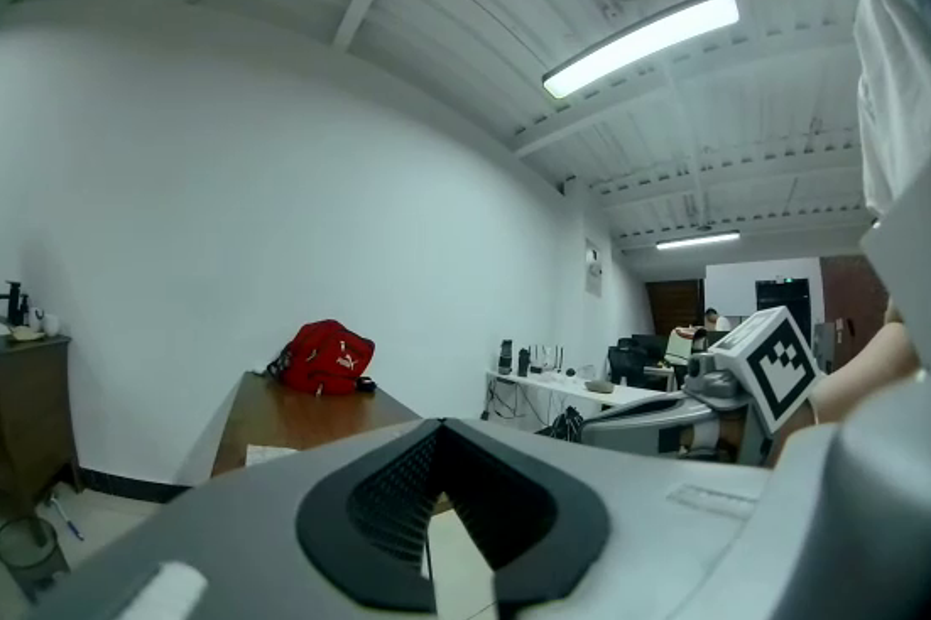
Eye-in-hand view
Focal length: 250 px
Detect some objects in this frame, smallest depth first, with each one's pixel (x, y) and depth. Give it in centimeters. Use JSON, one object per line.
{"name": "white paper sheet", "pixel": [255, 453], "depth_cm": 38.4}
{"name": "red backpack", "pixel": [323, 357], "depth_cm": 96.7}
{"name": "white desk", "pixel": [620, 394], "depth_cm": 125.0}
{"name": "black office chair", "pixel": [627, 364], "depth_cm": 267.2}

